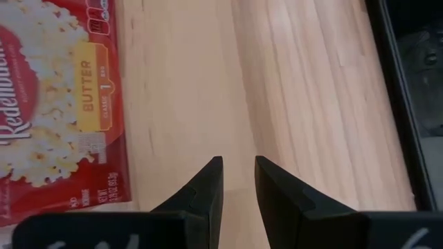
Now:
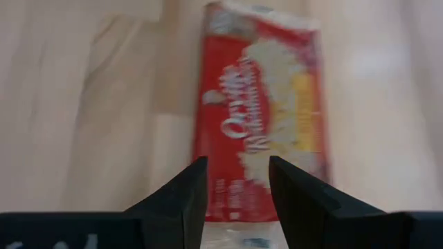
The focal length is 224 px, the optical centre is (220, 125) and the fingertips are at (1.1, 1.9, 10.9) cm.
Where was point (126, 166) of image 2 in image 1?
out of view
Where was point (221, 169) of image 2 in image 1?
out of view
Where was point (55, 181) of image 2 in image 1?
out of view
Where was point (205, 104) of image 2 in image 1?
out of view
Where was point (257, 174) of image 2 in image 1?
[12, 169]
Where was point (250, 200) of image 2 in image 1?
[3, 199]
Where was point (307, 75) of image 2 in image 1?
[95, 42]
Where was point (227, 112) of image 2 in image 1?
out of view
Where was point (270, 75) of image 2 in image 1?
[31, 45]
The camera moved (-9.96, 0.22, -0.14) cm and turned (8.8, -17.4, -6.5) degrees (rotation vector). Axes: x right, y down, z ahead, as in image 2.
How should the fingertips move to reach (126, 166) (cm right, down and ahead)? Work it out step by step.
Same point in image 1: out of view, so can't triangulate
Depth: about 14.2 cm
Right of the camera = (x - centre x) * depth / focal length = (126 - 220) * 14.2 / 224 = -6.0 cm
Down from the camera = (y - centre y) * depth / focal length = (166 - 125) * 14.2 / 224 = 2.6 cm
From the fingertips = (right, down, depth) - fingertips = (-6.0, 2.6, 14.2) - (1.1, 1.9, 10.9) = (-7.1, 0.7, 3.3) cm
Would closing now pinch that exact spot? no
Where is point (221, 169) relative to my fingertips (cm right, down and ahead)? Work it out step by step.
Same point in image 1: out of view, so can't triangulate
Depth: about 14.3 cm
Right of the camera = (x - centre x) * depth / focal length = (221 - 220) * 14.3 / 224 = 0.1 cm
Down from the camera = (y - centre y) * depth / focal length = (169 - 125) * 14.3 / 224 = 2.8 cm
From the fingertips = (right, down, depth) - fingertips = (0.1, 2.8, 14.3) - (1.1, 1.9, 10.9) = (-1.0, 0.9, 3.4) cm
Would closing now pinch that exact spot? no
